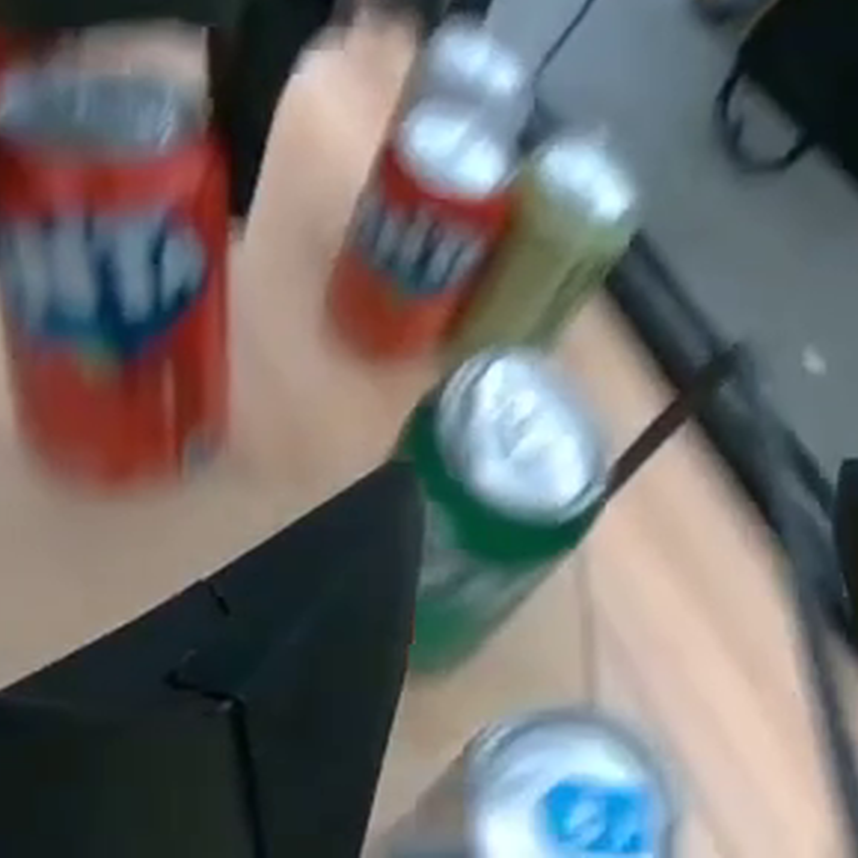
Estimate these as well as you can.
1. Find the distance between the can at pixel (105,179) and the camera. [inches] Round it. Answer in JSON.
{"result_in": 10}
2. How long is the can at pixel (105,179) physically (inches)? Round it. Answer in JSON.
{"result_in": 5}
